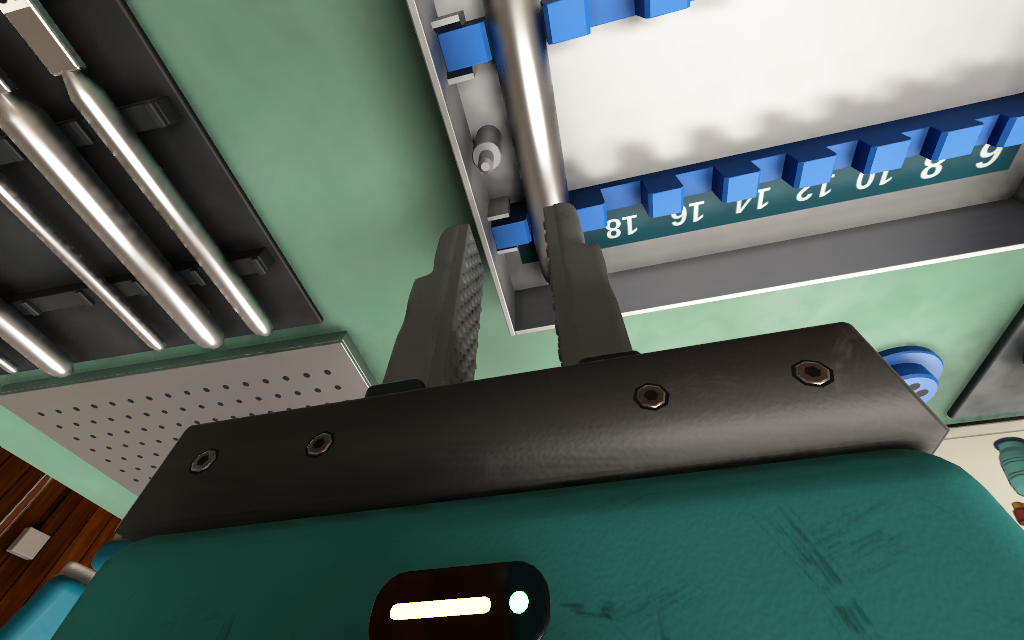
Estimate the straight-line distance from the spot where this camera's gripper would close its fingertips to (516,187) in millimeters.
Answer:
69

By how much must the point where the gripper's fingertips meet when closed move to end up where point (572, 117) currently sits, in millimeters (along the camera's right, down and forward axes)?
(27, -61, 38)

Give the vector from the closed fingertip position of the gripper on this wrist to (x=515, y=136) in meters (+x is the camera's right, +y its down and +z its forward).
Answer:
(0.001, -0.047, 0.024)

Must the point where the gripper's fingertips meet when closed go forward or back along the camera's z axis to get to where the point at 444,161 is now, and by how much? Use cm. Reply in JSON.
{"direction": "forward", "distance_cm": 5.8}

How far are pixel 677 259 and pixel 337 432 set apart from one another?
8.30 inches

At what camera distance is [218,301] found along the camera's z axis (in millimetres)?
257

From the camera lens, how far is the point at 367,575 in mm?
49

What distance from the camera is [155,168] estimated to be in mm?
189

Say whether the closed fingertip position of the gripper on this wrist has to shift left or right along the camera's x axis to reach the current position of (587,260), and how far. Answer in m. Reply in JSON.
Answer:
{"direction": "right", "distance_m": 0.019}

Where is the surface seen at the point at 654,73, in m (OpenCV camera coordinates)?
(0.059, -0.102, 0.178)

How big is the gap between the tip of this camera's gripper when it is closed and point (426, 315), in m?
0.05

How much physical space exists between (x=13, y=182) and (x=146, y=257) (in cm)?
7.3

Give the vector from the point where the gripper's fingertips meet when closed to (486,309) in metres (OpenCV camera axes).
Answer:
(-0.016, 0.022, 0.116)

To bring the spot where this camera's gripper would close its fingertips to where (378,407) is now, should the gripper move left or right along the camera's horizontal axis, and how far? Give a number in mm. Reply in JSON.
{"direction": "left", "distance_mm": 22}

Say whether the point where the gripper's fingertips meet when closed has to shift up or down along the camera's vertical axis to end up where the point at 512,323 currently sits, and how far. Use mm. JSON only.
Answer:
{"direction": "down", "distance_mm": 30}

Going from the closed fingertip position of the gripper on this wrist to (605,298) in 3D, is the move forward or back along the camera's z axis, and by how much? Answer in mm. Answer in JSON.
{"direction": "back", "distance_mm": 53}

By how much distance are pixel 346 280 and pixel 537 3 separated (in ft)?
0.56

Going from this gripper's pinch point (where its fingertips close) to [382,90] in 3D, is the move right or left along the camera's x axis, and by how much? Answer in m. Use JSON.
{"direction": "left", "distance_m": 0.057}

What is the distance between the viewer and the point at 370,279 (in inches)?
9.91

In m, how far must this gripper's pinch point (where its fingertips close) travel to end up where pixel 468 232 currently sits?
0.02
